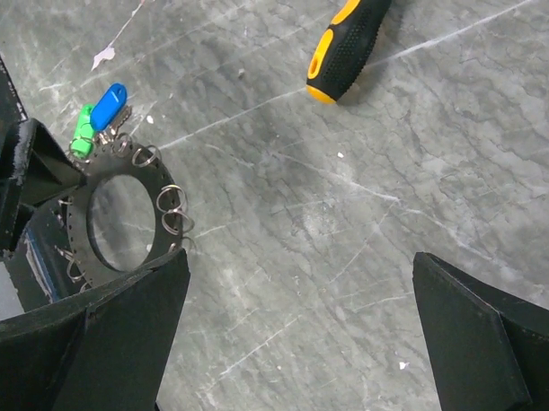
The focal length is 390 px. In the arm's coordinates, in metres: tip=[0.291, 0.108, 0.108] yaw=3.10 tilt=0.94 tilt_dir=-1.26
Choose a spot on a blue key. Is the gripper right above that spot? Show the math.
Blue key: at (110, 105)
Going straight down, the gripper lands at: (376, 242)
Error right in the image ≈ -0.234 m
Error up in the image ≈ 0.111 m
Image right, in the arm's axes = (cos(yaw), sin(yaw)) = (cos(3.10), sin(3.10)) = (-0.999, 0.042)
Image up, in the arm's axes = (-sin(yaw), cos(yaw)) = (-0.042, -0.999)
Move = error right * image right + error up * image up = -0.234 * (-0.999, 0.042) + 0.111 * (-0.042, -0.999) = (0.229, -0.121) m
Goal = tip + move = (0.291, 0.108) + (0.229, -0.121) = (0.520, -0.013) m
Distance to move = sqrt(0.229^2 + (-0.121)^2) = 0.259 m
Lined up (within 0.02 m)? 0.259 >= 0.02, so no
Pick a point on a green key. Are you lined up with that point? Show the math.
Green key: at (82, 130)
Going straight down, the gripper lands at: (376, 242)
Error right in the image ≈ -0.273 m
Error up in the image ≈ 0.094 m
Image right, in the arm's axes = (cos(yaw), sin(yaw)) = (cos(3.10), sin(3.10)) = (-0.999, 0.042)
Image up, in the arm's axes = (-sin(yaw), cos(yaw)) = (-0.042, -0.999)
Move = error right * image right + error up * image up = -0.273 * (-0.999, 0.042) + 0.094 * (-0.042, -0.999) = (0.269, -0.105) m
Goal = tip + move = (0.291, 0.108) + (0.269, -0.105) = (0.560, 0.003) m
Distance to move = sqrt(0.269^2 + (-0.105)^2) = 0.289 m
Lined up (within 0.02 m)? 0.289 >= 0.02, so no
